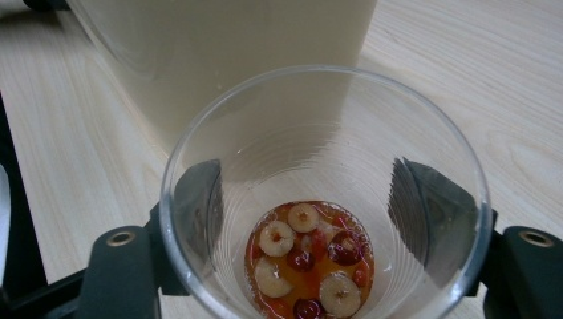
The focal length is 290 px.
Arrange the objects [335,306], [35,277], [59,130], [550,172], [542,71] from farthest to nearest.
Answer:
[542,71], [59,130], [550,172], [35,277], [335,306]

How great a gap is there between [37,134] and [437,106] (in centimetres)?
27.2

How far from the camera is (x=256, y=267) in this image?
0.301ft

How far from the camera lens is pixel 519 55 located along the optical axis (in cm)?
23.6

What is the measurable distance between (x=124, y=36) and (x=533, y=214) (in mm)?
212

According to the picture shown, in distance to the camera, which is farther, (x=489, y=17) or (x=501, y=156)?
(x=489, y=17)

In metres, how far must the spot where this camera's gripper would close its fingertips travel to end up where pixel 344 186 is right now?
0.059

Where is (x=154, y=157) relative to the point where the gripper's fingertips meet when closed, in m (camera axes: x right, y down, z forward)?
(-0.091, -0.008, 0.074)

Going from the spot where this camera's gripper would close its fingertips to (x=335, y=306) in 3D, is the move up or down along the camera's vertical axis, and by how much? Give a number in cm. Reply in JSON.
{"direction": "down", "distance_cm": 3.7}

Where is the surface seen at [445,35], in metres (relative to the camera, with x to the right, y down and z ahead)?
(0.147, -0.111, 0.256)

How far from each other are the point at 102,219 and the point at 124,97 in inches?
4.04

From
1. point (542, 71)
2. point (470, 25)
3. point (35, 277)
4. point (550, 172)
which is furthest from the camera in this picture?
point (470, 25)

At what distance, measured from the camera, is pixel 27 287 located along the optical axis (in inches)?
5.60

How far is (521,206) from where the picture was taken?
6.23 inches

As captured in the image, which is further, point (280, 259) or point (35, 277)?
point (35, 277)

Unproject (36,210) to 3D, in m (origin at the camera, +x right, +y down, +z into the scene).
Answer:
(-0.142, 0.030, 0.166)

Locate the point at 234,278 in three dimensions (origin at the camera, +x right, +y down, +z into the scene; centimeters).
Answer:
(-1.9, 4.8, 11.6)

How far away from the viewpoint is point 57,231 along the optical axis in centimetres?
15.9

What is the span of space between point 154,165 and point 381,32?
22.3cm

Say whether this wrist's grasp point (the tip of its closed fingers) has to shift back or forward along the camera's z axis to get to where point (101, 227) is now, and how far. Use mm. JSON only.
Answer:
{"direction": "forward", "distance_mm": 47}

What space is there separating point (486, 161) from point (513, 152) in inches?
0.80

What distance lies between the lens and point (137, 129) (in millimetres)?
201

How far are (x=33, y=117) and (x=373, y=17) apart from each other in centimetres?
29.8

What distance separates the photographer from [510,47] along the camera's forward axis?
24.3cm

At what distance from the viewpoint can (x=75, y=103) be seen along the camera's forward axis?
0.718ft

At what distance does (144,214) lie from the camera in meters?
0.163

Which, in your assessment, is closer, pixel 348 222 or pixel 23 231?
pixel 348 222
